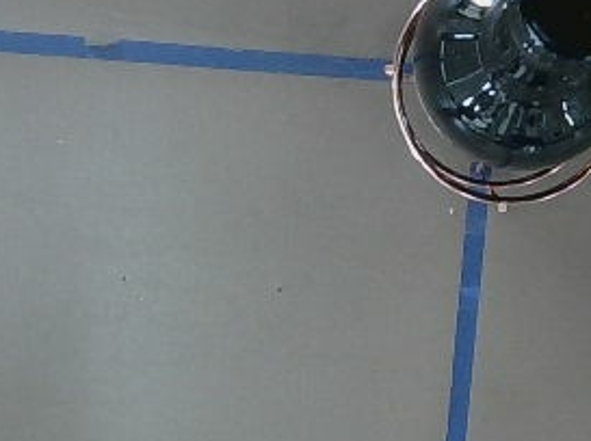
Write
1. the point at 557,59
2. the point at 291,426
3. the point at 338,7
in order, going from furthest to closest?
the point at 291,426 > the point at 338,7 > the point at 557,59

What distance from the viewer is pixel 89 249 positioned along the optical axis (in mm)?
503

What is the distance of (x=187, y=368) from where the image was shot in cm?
50.6

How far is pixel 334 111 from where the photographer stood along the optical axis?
47.7cm

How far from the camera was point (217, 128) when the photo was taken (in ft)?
1.594

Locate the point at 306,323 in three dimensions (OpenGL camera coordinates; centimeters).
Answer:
(0.6, -5.0, -49.4)

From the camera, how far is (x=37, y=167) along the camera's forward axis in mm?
501

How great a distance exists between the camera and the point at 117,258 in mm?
502

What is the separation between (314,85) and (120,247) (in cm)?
12.3

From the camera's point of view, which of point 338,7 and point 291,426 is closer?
point 338,7

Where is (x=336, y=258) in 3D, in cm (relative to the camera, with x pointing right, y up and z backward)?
(2.0, -1.8, -48.7)

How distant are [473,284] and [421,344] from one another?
0.040 m

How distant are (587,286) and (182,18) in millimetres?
231

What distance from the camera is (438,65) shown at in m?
0.307

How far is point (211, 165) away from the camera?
1.604 feet

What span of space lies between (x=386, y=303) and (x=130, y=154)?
141mm

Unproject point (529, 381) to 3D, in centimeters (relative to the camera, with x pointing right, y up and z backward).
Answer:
(11.5, -8.0, -48.3)

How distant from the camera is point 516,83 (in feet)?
0.920

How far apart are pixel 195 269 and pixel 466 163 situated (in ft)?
0.462

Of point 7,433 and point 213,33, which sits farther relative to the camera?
point 7,433

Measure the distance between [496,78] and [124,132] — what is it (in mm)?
249

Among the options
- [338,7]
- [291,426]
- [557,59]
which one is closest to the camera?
[557,59]
